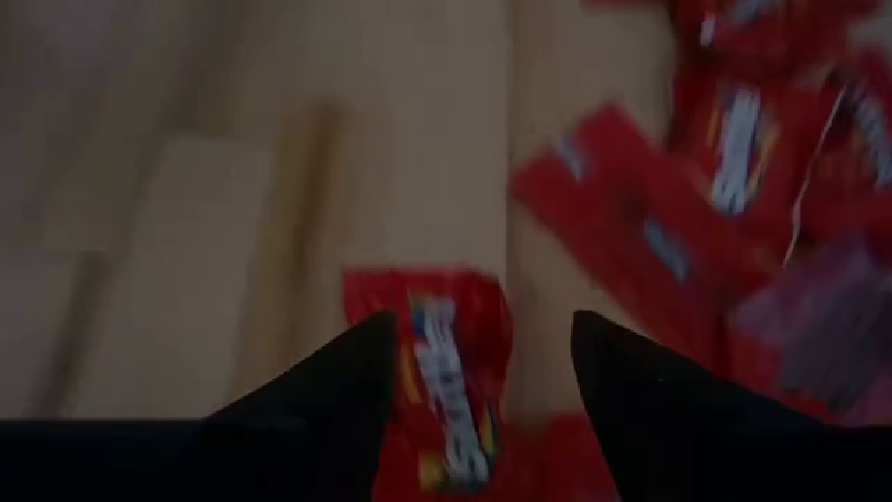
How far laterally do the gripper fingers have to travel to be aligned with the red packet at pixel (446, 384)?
11 mm left.
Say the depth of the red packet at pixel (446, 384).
Roughly 139 mm.
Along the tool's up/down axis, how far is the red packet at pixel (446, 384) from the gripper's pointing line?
29 mm down.
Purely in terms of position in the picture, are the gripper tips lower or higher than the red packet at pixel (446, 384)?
Higher.
